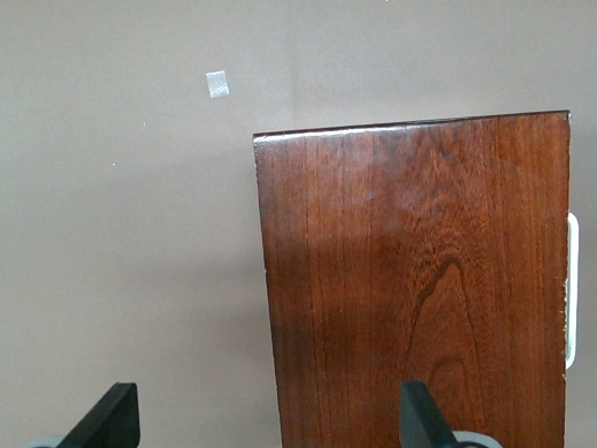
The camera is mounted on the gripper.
the point at [152, 60] distance from viewpoint - 22 in.
distance camera to the point at [347, 401] - 15 in.
distance from camera to the point at [117, 174] - 22 in.
camera-to-point at [201, 397] distance - 24 in.
